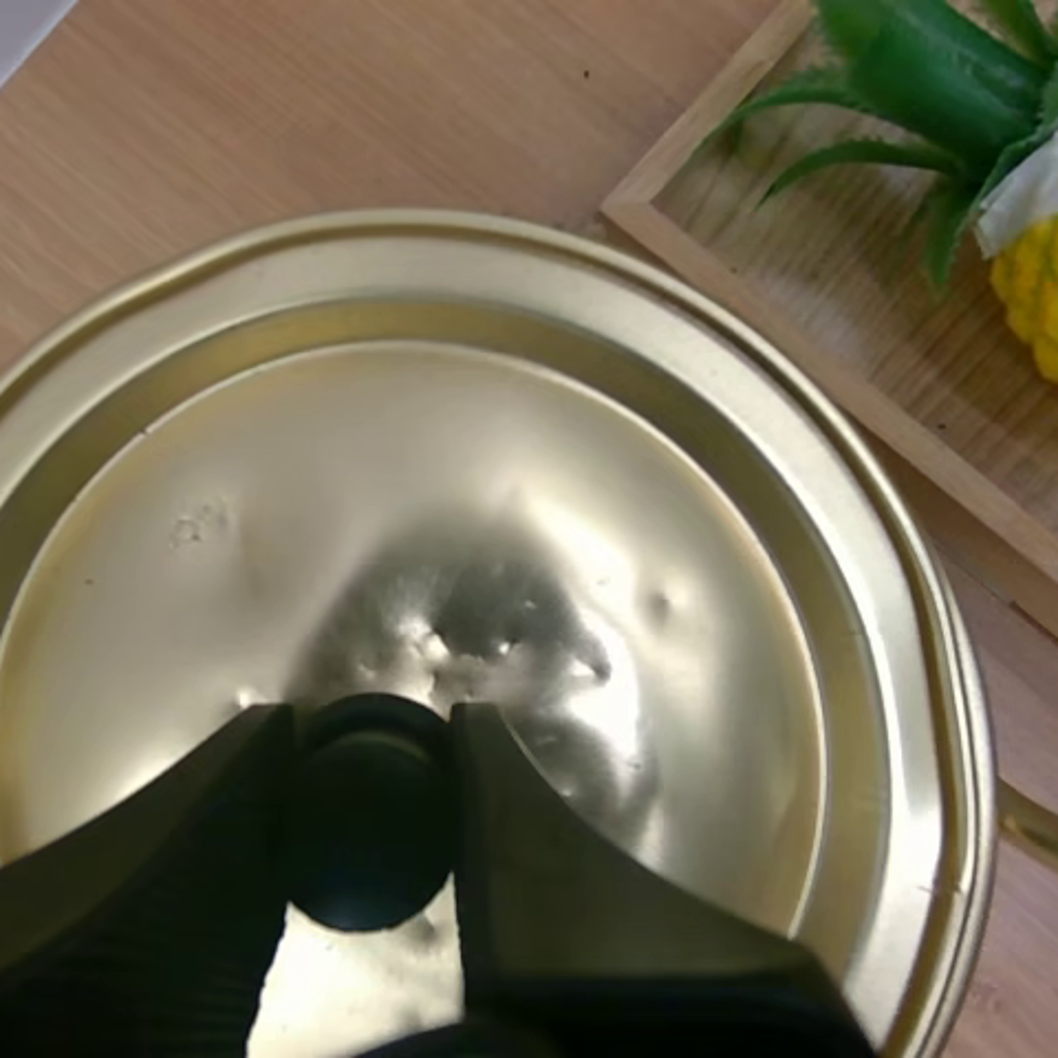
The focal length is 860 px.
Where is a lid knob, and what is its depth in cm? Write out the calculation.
Location: (373, 834)
Edges: (370, 695), (370, 931)
Apparent size = 931 - 695 = 236 px
Actual size ≈ 3.2 cm
Distance = focal length * actual size / apparent size = 860 * 3.2 / 236 = 11.7 cm
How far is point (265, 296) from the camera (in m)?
0.14
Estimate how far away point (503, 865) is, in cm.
7.6
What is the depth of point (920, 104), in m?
0.15
